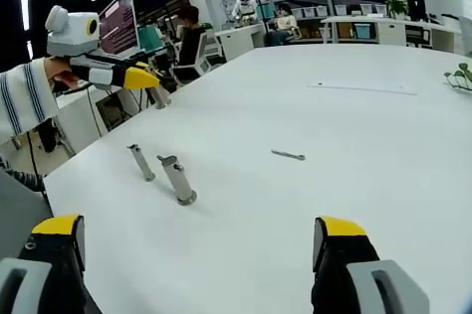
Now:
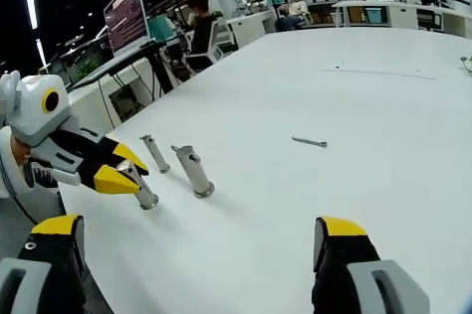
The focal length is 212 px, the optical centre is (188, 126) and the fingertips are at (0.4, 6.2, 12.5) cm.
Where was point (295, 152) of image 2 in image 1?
[276, 163]
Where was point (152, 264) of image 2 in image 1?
[139, 266]
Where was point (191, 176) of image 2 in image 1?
[175, 184]
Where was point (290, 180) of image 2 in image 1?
[270, 189]
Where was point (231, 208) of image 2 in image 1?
[213, 215]
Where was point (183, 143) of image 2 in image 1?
[169, 153]
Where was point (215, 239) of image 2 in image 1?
[197, 243]
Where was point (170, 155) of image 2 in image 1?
[156, 164]
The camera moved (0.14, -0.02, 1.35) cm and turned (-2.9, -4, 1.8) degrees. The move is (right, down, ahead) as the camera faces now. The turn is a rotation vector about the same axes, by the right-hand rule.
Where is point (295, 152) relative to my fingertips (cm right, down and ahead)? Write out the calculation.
Same point in image 1: (276, 163)
Lens distortion: too large to triangulate
Depth by eye ≈ 24.3 cm
Right of the camera ≈ 13.5 cm
Down from the camera ≈ 3.2 cm
From the fingertips = (right, down, depth) − fingertips = (13.5, 3.2, 24.3) − (0.4, 6.2, 12.5) = (13.1, -3.0, 11.8) cm
Between the fingers? no
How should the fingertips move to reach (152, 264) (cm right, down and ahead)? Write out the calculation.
Same point in image 1: (139, 266)
Lens distortion: too large to triangulate
Depth by eye ≈ 18.0 cm
Right of the camera ≈ -3.7 cm
Down from the camera ≈ 14.1 cm
From the fingertips = (right, down, depth) − fingertips = (-3.7, 14.1, 18.0) − (0.4, 6.2, 12.5) = (-4.1, 7.9, 5.5) cm
Between the fingers? no
